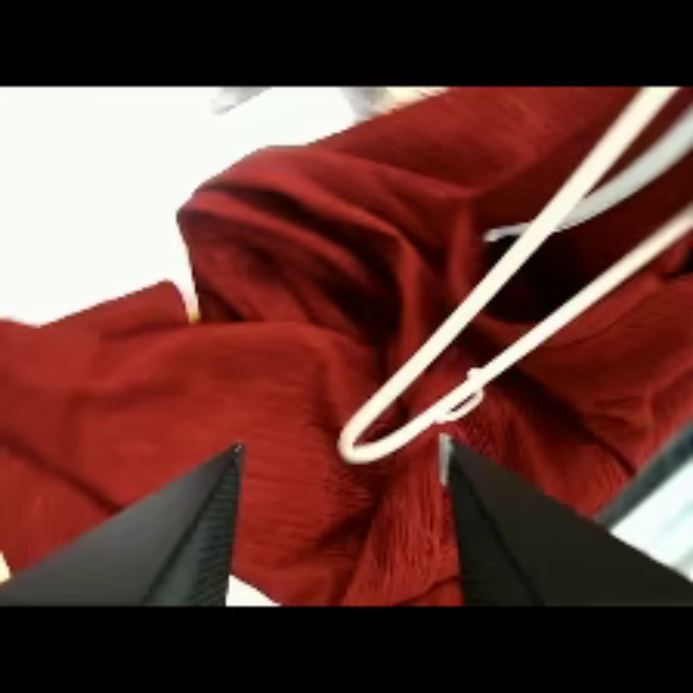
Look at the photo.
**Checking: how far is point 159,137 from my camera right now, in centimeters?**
40.2

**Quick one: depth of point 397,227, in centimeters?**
37.2

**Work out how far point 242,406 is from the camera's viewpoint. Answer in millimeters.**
364

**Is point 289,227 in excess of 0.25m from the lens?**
yep

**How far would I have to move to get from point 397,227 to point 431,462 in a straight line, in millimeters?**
118

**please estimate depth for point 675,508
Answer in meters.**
0.417

